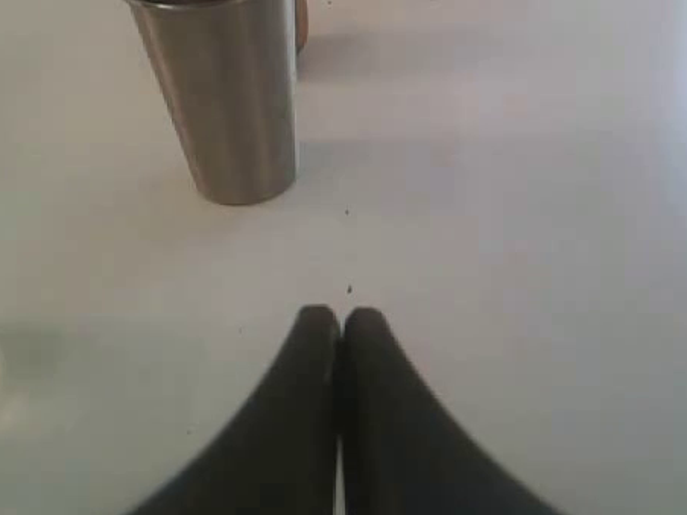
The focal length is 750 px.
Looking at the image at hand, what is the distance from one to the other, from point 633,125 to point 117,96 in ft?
1.108

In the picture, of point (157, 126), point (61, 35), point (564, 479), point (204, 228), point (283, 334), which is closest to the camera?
point (564, 479)

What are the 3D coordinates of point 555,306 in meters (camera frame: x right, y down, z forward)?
(0.092, 0.021, 0.333)

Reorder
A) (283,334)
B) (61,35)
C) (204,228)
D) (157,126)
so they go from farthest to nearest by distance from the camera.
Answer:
(61,35) > (157,126) > (204,228) > (283,334)

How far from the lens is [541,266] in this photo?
0.353 meters

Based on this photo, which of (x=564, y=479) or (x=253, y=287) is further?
(x=253, y=287)

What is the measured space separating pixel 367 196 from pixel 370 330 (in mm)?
291

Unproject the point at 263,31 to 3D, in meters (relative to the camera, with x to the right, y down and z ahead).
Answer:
(-0.037, -0.104, 0.334)

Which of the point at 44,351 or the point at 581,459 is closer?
the point at 581,459

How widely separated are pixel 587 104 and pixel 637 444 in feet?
0.796

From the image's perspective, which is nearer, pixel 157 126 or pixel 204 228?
pixel 204 228

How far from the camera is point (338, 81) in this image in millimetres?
506

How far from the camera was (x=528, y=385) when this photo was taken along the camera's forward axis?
0.303 metres

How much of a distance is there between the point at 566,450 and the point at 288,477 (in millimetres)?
229

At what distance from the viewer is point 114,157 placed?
0.455 m

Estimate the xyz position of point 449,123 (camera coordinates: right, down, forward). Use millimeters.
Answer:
(65, -82, 454)

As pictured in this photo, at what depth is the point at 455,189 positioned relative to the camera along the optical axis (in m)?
0.403

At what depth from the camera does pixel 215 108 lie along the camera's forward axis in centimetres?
35.4

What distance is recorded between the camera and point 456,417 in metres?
0.294

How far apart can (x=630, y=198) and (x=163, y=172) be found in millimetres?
258

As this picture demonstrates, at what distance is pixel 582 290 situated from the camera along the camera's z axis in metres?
0.339

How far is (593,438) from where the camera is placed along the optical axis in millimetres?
283

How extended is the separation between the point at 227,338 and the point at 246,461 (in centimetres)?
26.2
